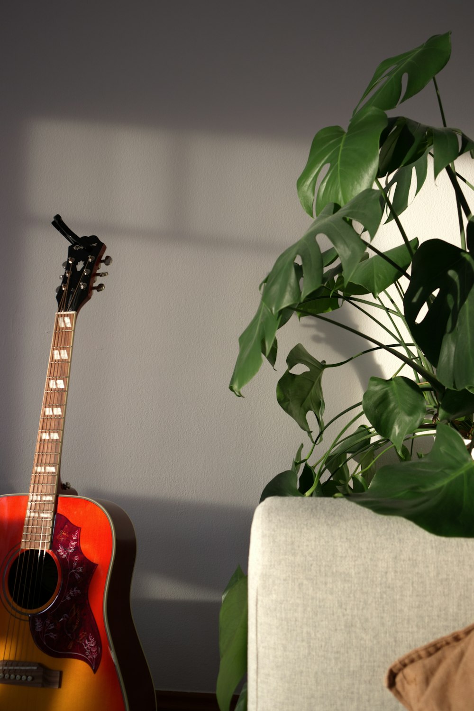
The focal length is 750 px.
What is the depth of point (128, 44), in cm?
179.5
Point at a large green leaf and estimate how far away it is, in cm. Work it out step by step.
Pixel: (311, 279)
Edge pixels: (229, 386), (372, 189)
Span in the image = √((372 - 229)² + (386 - 189)²) = 243 px
Physical span ≈ 32.8 cm
Distance from the camera = focal length × physical span / span in the image = 750 × 32.8 / 243 = 101.2 cm
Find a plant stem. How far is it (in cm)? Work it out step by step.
Pixel: (391, 350)
Edge pixels: (313, 313), (443, 386)
Span in the image = √((443 - 313)² + (386 - 313)²) = 149 px
Physical span ≈ 24.9 cm
Distance from the camera = focal length × physical span / span in the image = 750 × 24.9 / 149 = 125.3 cm
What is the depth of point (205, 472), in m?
1.725
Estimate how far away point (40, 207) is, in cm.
177.1
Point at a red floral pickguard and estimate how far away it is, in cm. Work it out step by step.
Pixel: (69, 603)
Edge pixels: (64, 516), (69, 655)
Span in the image = √((69 - 64)² + (655 - 516)²) = 139 px
Physical span ≈ 25.3 cm
Distance from the camera = focal length × physical span / span in the image = 750 × 25.3 / 139 = 136.5 cm
